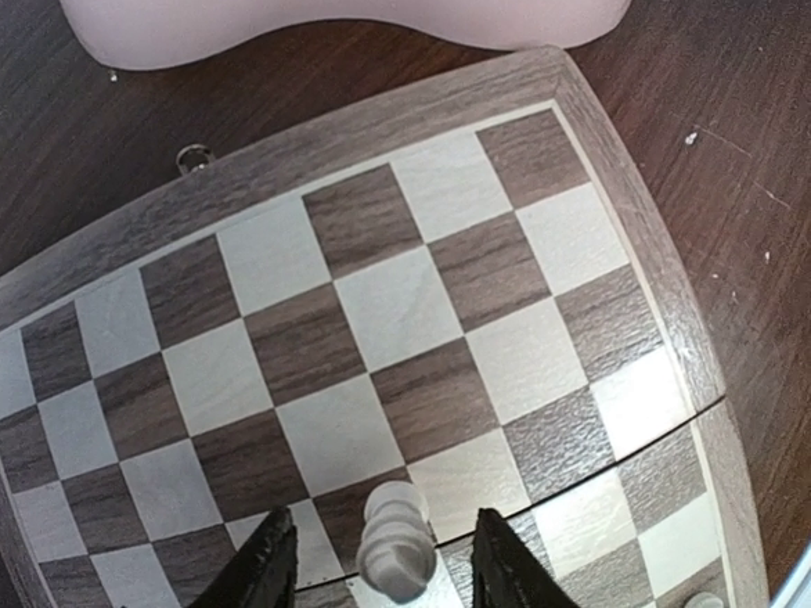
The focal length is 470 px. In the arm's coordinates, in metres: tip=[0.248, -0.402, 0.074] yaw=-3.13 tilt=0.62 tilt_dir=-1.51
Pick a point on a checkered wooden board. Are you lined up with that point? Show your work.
Checkered wooden board: at (431, 317)
Going straight down, the gripper lands at: (386, 531)
Error right in the picture ≈ 0.012 m
Error up in the picture ≈ 0.053 m
Picture right, in the arm's axes = (cos(yaw), sin(yaw)) = (cos(-3.13), sin(-3.13)) = (-1.000, -0.012)
Picture up, in the arm's axes = (-sin(yaw), cos(yaw)) = (0.012, -1.000)
Move = error right · picture right + error up · picture up = 0.012 · (-1.000, -0.012) + 0.053 · (0.012, -1.000) = (-0.011, -0.053) m
New position = tip + move = (0.248, -0.402) + (-0.011, -0.053) = (0.237, -0.455) m
Length of the move = √((-0.011)² + (-0.053)²) = 0.054 m
Lined up (within 0.02 m)? 0.054 ≥ 0.02, so no
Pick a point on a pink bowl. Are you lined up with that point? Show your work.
Pink bowl: at (176, 9)
Going straight down, the gripper lands at: (386, 531)
Error right in the picture ≈ -0.088 m
Error up in the picture ≈ 0.178 m
Picture right, in the arm's axes = (cos(yaw), sin(yaw)) = (cos(-3.13), sin(-3.13)) = (-1.000, -0.012)
Picture up, in the arm's axes = (-sin(yaw), cos(yaw)) = (0.012, -1.000)
Move = error right · picture right + error up · picture up = -0.088 · (-1.000, -0.012) + 0.178 · (0.012, -1.000) = (0.090, -0.177) m
New position = tip + move = (0.248, -0.402) + (0.090, -0.177) = (0.338, -0.579) m
Length of the move = √(0.090² + (-0.177)²) = 0.199 m
Lined up (within 0.02 m)? 0.199 ≥ 0.02, so no
